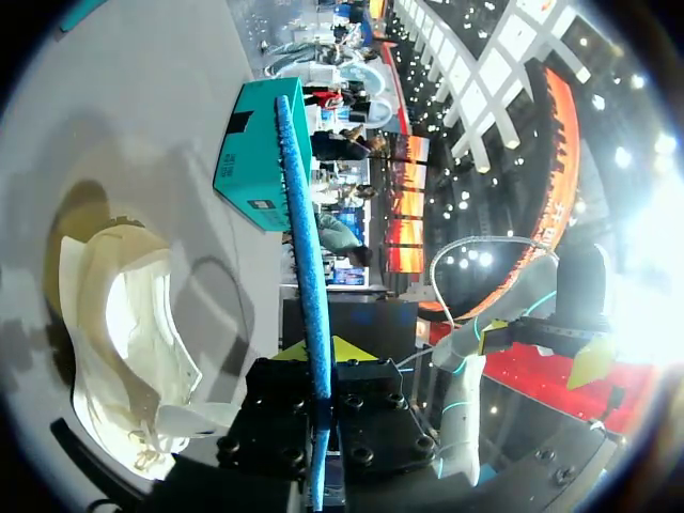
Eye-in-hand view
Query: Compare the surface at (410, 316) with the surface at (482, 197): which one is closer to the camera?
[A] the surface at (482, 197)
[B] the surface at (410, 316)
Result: B
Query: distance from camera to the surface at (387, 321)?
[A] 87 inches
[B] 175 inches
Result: A
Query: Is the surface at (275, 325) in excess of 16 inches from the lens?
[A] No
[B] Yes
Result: B
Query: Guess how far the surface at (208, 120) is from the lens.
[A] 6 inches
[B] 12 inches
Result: B
